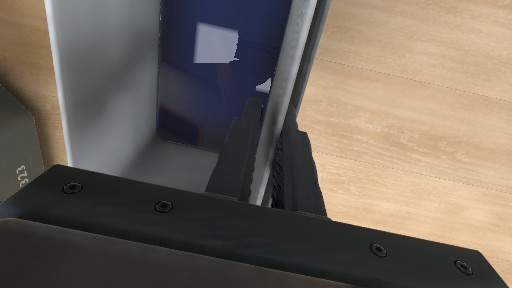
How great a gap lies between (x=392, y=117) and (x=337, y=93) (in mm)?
124

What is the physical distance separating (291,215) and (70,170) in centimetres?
6.4

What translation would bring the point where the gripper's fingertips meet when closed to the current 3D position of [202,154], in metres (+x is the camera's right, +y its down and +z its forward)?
(-0.070, 0.034, 0.101)

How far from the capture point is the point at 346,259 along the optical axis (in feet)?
0.23

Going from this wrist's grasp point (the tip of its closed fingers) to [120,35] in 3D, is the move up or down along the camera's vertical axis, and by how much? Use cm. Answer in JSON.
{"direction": "up", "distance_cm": 5.5}

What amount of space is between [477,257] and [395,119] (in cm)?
52.2

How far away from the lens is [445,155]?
57.6 cm

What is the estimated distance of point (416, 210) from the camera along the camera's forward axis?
64.7 centimetres

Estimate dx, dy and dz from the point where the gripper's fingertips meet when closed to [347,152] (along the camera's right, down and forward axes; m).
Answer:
(0.188, 0.040, 0.382)

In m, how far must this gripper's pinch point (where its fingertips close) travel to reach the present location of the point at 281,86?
0.04

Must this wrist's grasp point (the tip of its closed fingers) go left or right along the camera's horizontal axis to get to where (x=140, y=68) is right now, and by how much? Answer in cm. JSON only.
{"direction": "left", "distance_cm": 11.0}

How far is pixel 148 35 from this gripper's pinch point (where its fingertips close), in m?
0.13

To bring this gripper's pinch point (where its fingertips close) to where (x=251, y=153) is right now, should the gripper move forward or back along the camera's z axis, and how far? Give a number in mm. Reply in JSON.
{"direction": "back", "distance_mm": 79}

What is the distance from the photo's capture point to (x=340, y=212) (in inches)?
26.22

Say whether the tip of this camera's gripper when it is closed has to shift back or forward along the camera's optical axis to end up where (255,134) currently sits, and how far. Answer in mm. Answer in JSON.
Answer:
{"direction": "back", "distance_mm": 61}

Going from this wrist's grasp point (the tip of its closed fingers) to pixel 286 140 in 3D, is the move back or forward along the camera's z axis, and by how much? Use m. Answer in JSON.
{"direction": "back", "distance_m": 0.060}

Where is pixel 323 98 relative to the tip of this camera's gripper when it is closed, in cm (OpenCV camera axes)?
(12.3, -6.8, 33.1)

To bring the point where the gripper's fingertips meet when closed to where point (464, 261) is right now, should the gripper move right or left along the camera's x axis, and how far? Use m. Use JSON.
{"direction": "right", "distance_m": 0.049}

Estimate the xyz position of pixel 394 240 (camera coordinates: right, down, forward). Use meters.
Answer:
(0.040, 0.028, 0.078)

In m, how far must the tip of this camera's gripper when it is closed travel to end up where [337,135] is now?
0.40
